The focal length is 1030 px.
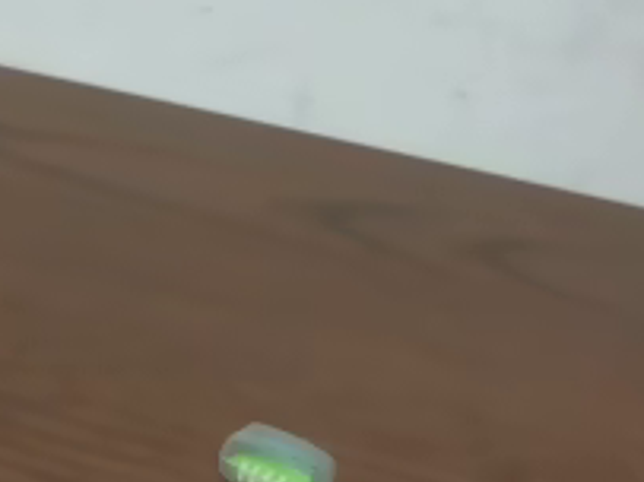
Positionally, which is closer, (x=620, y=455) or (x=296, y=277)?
(x=620, y=455)

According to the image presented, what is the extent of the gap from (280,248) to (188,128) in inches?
5.29

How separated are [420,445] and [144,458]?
0.347 ft

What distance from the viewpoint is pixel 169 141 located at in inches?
23.06

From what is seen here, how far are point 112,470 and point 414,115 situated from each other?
33.7 centimetres

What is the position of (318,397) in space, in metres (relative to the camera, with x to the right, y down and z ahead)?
(-0.002, 0.062, 0.406)

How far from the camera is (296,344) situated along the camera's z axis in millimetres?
436

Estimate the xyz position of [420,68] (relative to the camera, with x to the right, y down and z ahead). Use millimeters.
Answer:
(56, -99, 606)

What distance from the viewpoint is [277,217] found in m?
0.530

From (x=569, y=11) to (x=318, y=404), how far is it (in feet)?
0.970

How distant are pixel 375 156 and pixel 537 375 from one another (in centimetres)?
21.3

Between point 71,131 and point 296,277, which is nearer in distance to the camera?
point 296,277

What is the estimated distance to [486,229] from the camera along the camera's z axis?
56.5 centimetres

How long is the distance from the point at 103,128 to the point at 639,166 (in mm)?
314

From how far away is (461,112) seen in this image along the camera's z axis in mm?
616

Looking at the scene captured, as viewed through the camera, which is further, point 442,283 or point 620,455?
point 442,283

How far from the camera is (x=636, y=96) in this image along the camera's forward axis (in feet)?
1.972

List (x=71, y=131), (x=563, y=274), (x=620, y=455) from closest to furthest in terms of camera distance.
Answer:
(x=620, y=455)
(x=563, y=274)
(x=71, y=131)

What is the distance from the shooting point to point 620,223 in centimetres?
60.8

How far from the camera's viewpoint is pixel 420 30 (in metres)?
0.596

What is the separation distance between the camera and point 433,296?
0.493 m

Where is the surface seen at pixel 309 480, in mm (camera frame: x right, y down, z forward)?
(-5, 82, 349)

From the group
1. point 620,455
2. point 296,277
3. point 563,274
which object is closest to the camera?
point 620,455
